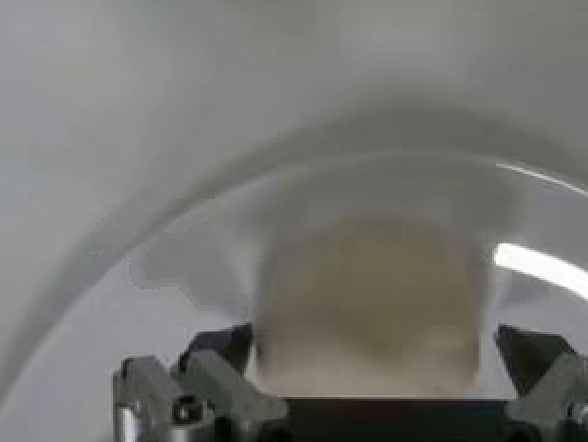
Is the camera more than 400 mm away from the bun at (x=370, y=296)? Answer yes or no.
No.
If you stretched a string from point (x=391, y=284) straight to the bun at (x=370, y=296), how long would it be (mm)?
About 9 mm.
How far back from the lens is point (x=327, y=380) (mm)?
About 243 mm.
